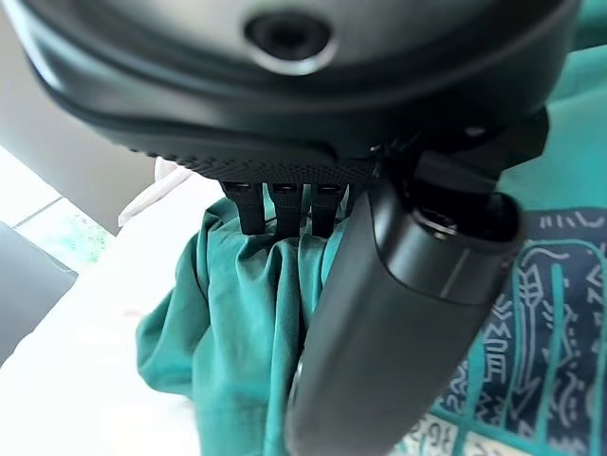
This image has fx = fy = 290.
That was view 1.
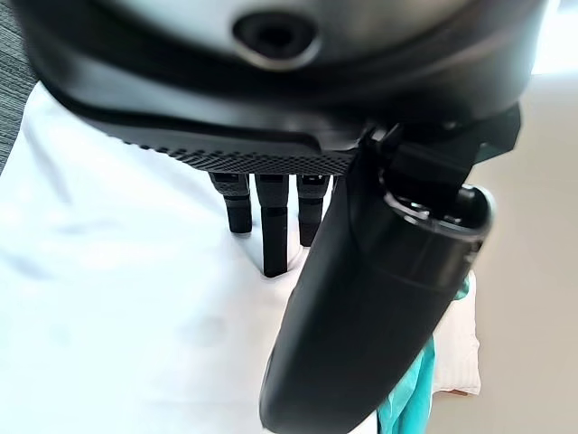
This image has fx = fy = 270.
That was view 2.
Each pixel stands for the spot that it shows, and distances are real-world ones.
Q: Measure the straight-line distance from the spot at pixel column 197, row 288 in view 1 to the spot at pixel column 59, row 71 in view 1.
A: 0.123 meters.
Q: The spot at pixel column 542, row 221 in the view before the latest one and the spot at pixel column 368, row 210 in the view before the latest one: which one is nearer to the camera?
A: The spot at pixel column 368, row 210 in the view before the latest one.
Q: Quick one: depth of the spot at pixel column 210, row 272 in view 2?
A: 0.174 meters.
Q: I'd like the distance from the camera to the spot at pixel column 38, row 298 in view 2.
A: 0.171 meters.
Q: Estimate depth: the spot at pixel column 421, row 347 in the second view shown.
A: 0.065 meters.
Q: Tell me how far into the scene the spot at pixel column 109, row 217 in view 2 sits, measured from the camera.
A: 0.179 meters.
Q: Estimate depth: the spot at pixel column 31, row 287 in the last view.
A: 0.172 meters.
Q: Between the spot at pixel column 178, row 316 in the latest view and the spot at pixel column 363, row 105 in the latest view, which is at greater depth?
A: The spot at pixel column 178, row 316 in the latest view.
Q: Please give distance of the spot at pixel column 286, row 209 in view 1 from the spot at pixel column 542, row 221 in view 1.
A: 0.099 meters.
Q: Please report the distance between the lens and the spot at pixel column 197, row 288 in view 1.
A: 0.156 meters.
